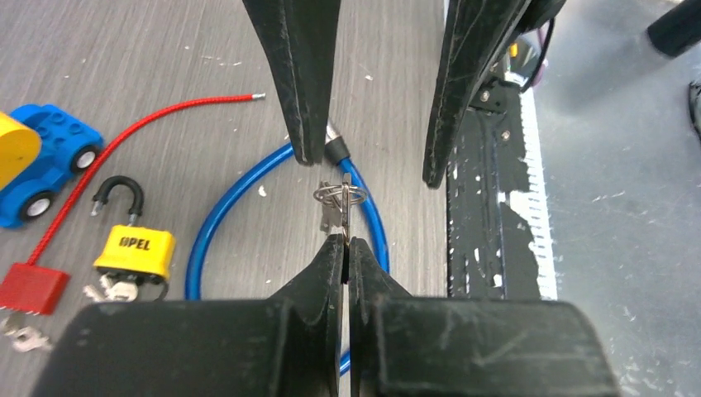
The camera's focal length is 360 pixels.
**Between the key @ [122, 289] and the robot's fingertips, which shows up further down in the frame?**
The key @ [122, 289]

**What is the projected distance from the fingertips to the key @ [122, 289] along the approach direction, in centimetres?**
3.6 cm

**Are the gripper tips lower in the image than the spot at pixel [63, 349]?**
No

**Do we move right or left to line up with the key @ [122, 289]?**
Left

